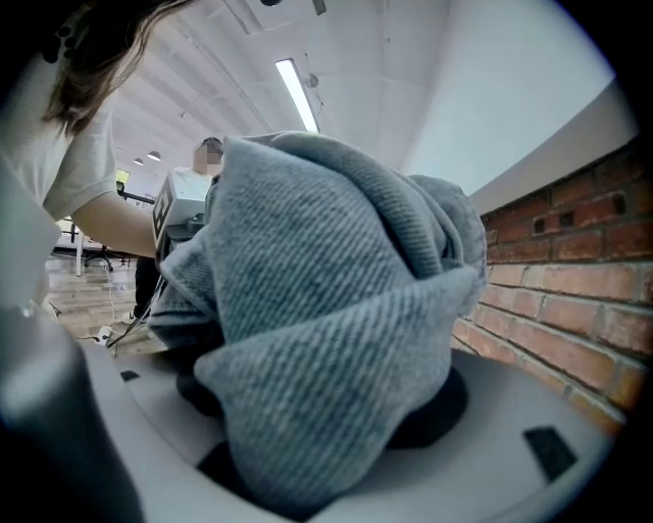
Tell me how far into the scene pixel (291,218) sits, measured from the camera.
About 61 millimeters.
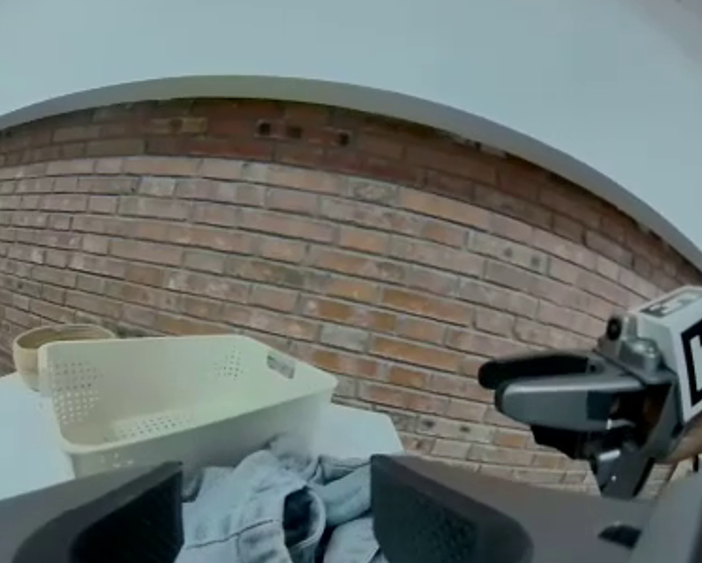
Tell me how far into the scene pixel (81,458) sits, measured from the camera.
About 113 millimeters.
